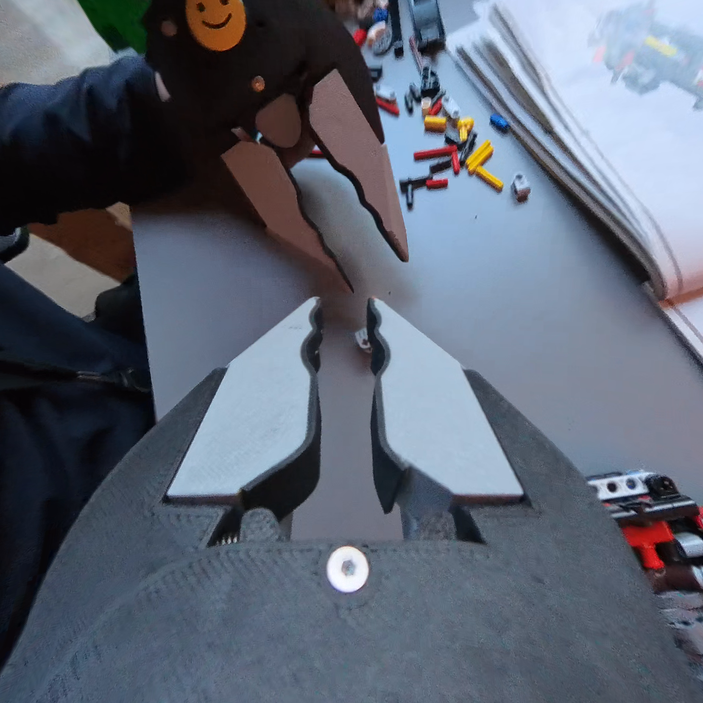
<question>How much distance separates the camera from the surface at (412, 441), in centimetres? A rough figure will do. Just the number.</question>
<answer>8</answer>
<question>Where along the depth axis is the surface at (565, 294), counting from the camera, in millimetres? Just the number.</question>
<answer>205</answer>
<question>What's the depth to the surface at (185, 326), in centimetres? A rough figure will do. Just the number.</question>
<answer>27</answer>
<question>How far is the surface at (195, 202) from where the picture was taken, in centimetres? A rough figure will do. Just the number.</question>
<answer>30</answer>
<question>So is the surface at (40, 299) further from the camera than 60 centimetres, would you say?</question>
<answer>Nope</answer>
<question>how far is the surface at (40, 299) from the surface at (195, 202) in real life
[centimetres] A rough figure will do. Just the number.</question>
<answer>16</answer>
